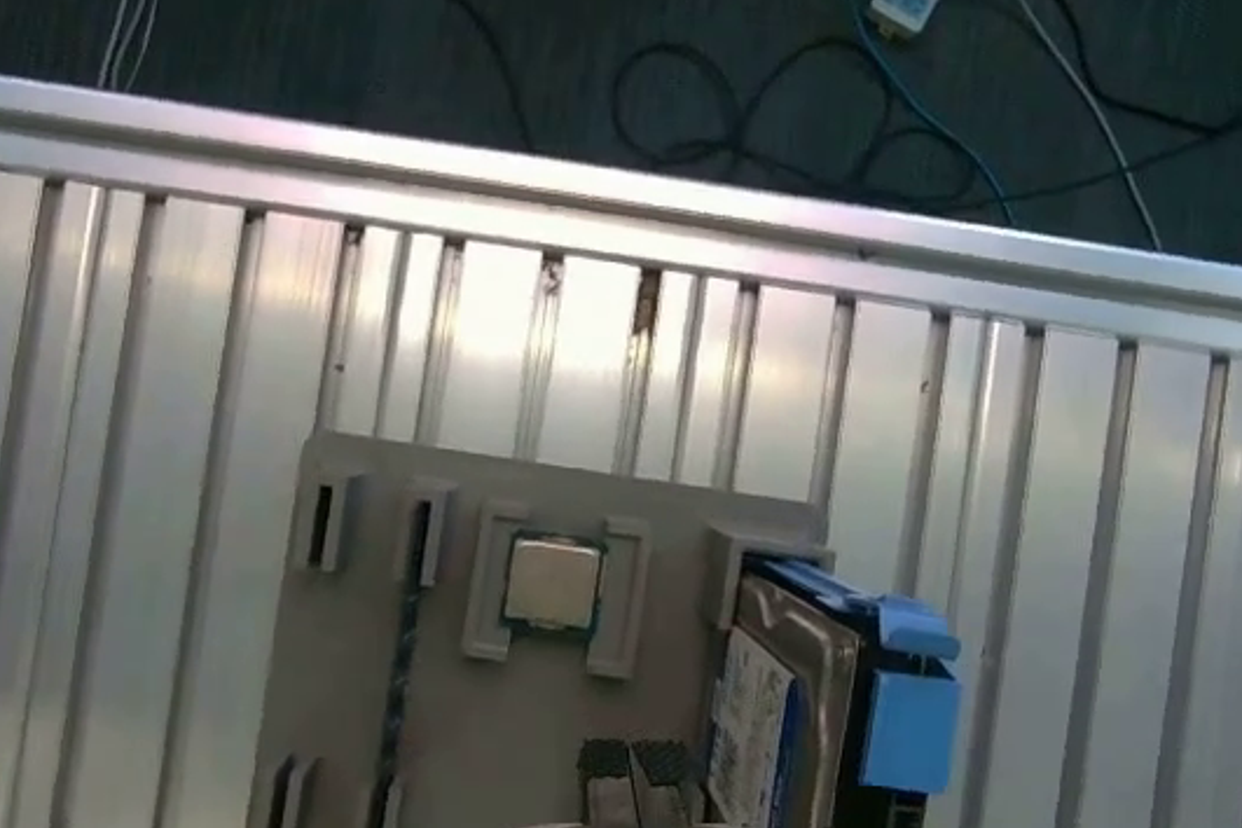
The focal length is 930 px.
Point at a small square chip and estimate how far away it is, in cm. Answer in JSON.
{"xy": [553, 583], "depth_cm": 34.7}
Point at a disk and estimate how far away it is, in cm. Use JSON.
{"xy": [782, 723], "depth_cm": 25.7}
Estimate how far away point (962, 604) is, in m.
0.374
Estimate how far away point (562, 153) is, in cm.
121.3
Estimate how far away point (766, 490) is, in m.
0.371
